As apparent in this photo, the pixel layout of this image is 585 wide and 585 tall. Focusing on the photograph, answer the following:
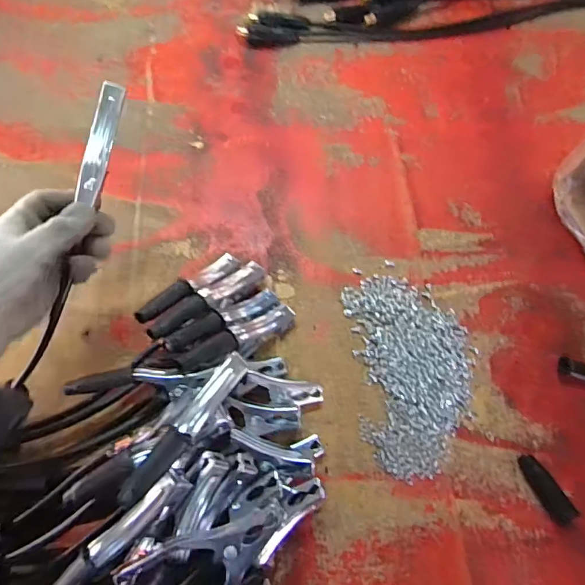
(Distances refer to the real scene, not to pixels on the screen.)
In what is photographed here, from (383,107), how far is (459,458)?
1.505ft

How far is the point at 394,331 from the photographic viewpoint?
51.2cm

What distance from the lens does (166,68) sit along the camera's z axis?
632 mm

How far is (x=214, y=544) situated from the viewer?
0.358 meters

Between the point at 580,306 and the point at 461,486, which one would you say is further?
the point at 580,306

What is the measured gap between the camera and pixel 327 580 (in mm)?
444

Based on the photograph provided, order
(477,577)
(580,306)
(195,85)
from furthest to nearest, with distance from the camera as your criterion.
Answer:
(195,85)
(580,306)
(477,577)

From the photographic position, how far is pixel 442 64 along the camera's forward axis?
2.131 feet

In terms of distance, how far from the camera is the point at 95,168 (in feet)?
1.249

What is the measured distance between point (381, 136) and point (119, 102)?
361 millimetres

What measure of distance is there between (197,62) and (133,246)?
0.309m

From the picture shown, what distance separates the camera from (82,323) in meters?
0.502

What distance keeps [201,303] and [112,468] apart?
0.531 feet

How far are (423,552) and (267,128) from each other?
51.7 cm

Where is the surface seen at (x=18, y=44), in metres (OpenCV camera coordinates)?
(-0.420, -0.382, 0.640)

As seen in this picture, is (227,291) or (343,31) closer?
(227,291)

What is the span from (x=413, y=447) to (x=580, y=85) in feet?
1.913

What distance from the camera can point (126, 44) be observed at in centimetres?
64.6

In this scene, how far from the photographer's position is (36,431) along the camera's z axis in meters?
0.426

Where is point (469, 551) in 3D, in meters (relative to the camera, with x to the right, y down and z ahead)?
(0.168, 0.244, 0.456)

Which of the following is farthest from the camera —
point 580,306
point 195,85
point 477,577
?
point 195,85

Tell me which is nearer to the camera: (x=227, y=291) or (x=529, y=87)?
(x=227, y=291)

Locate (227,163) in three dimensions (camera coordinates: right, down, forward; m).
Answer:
(-0.087, -0.174, 0.579)
